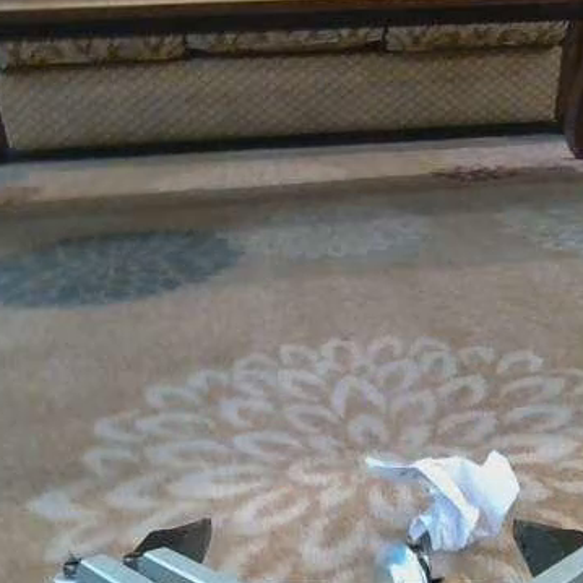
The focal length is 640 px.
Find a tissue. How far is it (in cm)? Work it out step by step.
Position in the image: (452, 496)
Edges: (441, 458), (446, 550)
Size in the image = √((446 − 441)² + (550 − 458)²) = 92 px
Real size ≈ 5.1 cm
Distance = focal length × real size ÷ size in the image = 640 × 5.1 ÷ 92 = 35.5 cm
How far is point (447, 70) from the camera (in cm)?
184.9
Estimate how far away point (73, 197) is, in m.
1.36
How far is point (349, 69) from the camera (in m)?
1.82
